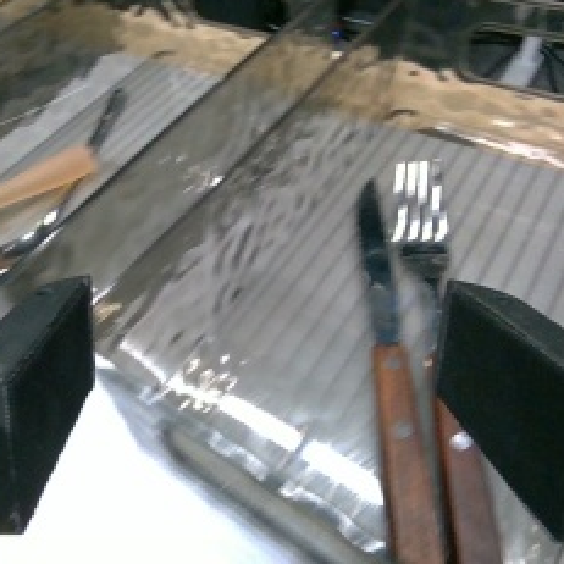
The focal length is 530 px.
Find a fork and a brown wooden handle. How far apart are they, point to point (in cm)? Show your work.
Fork: at (423, 223), depth ≈ 26.6 cm
Brown wooden handle: at (416, 523), depth ≈ 17.3 cm
Gap across the image ≈ 11.4 cm
Depth gap = 26.6 - 17.3 = 9.3 cm
Total distance = √(gap across the image² + depth gap²) = √(11.4² + 9.3²) = 14.7 cm
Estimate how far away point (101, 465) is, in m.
0.213
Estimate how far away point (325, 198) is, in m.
0.289
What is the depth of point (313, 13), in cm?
28.5
